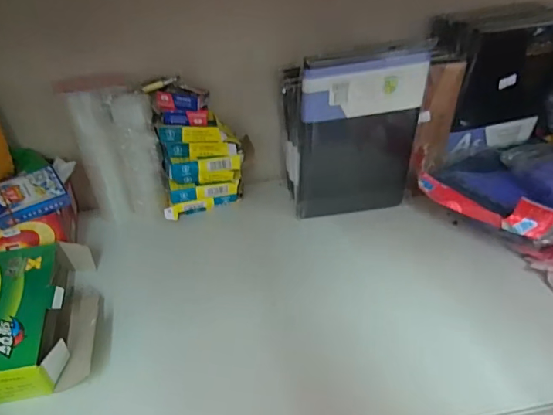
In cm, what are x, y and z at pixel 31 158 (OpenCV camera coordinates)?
(-35.6, -7.2, 58.5)

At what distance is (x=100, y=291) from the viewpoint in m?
0.510

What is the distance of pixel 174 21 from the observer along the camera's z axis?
569 mm

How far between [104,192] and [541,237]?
547 millimetres

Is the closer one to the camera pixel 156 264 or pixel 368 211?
pixel 156 264

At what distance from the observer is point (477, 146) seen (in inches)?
27.51

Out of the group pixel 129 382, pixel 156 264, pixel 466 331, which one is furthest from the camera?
pixel 156 264

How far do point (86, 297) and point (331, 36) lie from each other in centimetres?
50.3

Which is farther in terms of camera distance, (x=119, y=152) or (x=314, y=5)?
(x=314, y=5)

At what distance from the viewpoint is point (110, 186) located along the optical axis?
24.01 inches

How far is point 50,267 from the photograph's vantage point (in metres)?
0.485

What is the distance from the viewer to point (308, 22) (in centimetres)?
65.2

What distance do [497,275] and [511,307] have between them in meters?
0.048

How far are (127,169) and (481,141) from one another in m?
0.511

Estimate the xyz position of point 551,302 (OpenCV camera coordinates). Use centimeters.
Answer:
(28.7, 10.6, 51.8)

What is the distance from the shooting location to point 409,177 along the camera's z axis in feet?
2.145

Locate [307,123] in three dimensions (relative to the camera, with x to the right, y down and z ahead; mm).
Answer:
(32, -103, 574)

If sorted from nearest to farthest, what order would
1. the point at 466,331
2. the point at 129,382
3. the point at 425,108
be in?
the point at 129,382 < the point at 466,331 < the point at 425,108

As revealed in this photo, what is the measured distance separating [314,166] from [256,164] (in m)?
0.130

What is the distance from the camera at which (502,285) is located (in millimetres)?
546

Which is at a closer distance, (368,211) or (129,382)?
(129,382)

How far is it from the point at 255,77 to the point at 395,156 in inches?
8.90

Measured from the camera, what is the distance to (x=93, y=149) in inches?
22.53
